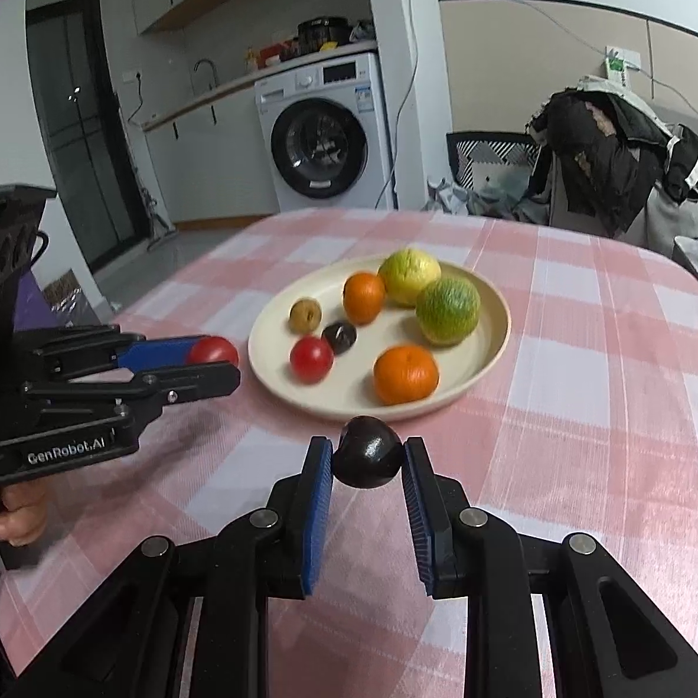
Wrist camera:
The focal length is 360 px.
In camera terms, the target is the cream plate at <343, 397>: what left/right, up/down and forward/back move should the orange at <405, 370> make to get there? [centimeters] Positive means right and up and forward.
-3.8, -1.8, +3.1
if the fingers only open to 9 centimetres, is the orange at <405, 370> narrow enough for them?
Yes.
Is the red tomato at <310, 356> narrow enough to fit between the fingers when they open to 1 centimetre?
No.
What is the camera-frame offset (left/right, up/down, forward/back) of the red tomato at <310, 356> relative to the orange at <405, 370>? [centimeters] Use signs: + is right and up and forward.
-6.0, +0.8, +3.0
